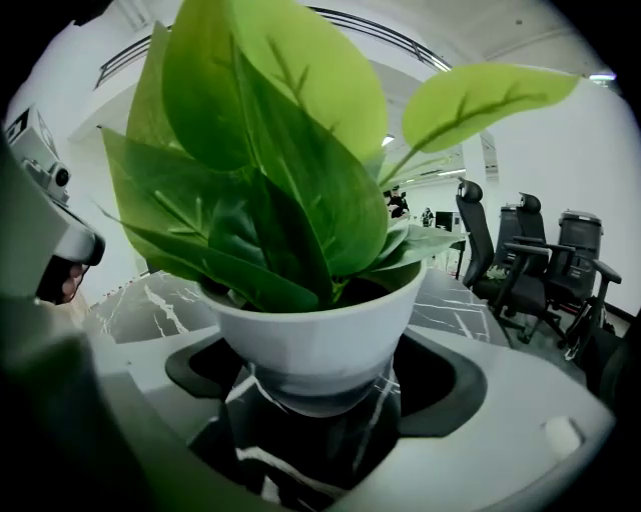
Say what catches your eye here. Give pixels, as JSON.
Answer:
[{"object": "potted plant", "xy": [310, 334]}]

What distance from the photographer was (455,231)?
226.3 cm
